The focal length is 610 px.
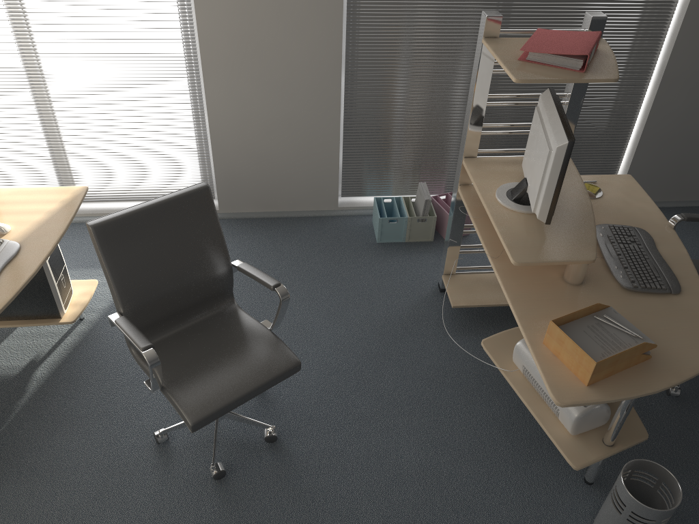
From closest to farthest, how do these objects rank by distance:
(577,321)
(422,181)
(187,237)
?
(577,321), (187,237), (422,181)

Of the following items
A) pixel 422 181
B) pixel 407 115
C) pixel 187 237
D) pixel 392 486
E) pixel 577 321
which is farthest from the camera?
pixel 422 181

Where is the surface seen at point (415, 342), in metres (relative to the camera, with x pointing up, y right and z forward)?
(-0.43, 0.35, 3.21)

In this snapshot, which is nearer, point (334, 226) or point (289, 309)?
point (289, 309)

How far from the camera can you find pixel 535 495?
2.54 m

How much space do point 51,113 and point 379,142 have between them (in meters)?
2.00

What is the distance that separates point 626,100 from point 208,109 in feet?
8.69

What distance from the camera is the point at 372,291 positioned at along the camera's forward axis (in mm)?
3528

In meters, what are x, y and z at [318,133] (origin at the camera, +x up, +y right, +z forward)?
(0.80, -0.19, 3.77)

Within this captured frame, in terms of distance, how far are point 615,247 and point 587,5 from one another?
1.67 metres

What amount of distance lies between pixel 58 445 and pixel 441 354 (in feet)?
6.08

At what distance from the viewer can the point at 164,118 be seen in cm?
368

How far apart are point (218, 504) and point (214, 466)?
0.49 feet

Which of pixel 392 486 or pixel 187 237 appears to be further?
pixel 392 486

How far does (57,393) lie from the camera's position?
2.88 m

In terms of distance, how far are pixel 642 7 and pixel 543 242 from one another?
202 centimetres

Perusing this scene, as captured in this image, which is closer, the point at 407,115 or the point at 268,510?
the point at 268,510

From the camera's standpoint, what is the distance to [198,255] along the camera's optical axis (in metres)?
2.44

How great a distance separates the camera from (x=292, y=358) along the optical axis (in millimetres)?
2378

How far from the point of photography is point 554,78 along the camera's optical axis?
2274 mm

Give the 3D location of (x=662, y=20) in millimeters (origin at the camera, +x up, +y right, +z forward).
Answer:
(1441, 1863, 3604)

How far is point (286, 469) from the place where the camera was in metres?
2.60

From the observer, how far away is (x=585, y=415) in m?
2.36
